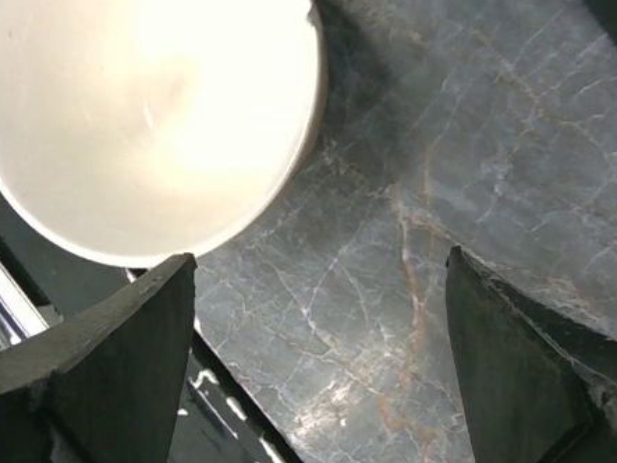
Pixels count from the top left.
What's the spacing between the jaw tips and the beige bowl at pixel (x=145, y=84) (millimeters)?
121
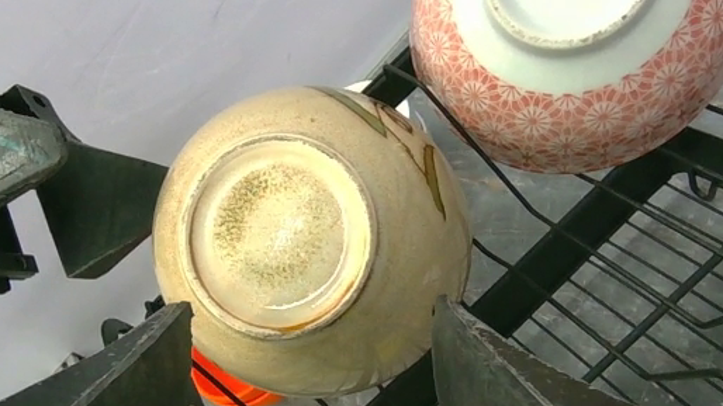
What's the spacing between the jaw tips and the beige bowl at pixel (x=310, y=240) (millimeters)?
30
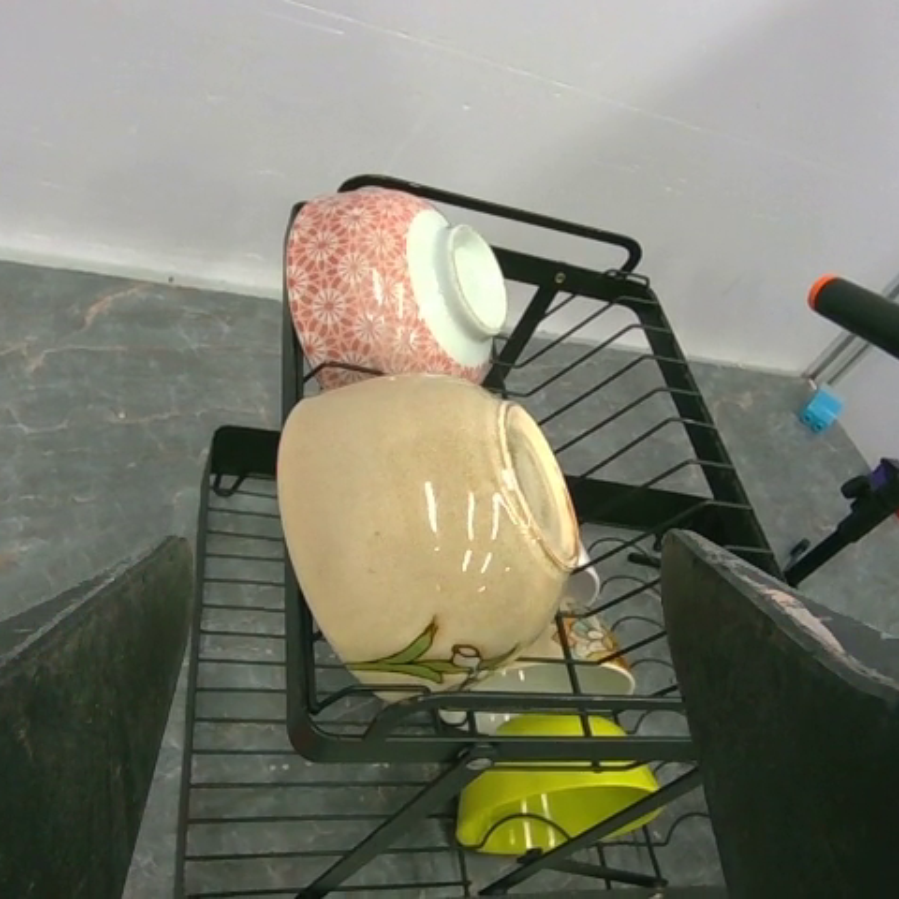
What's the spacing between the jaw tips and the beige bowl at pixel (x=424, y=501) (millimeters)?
85
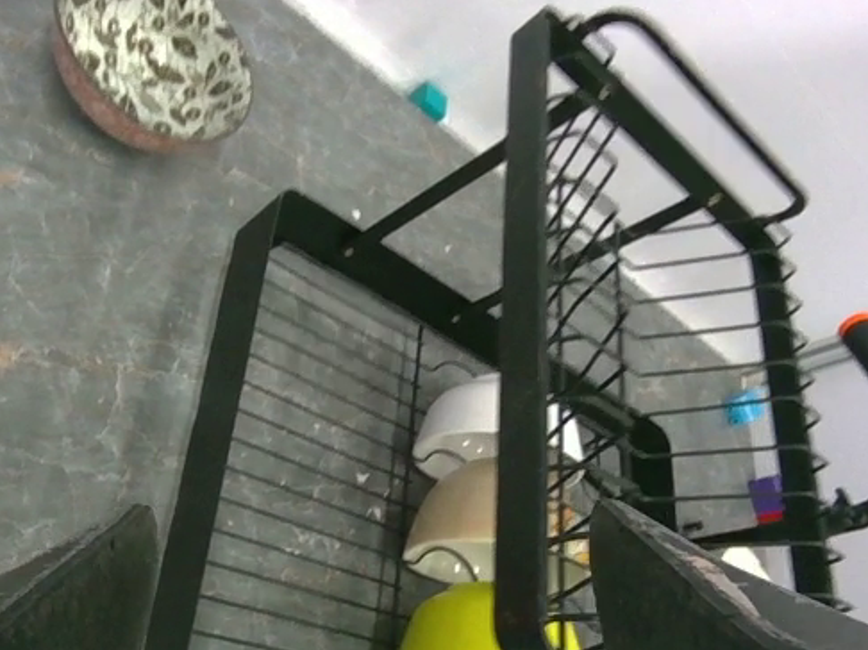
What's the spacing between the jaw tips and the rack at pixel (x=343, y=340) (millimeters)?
390
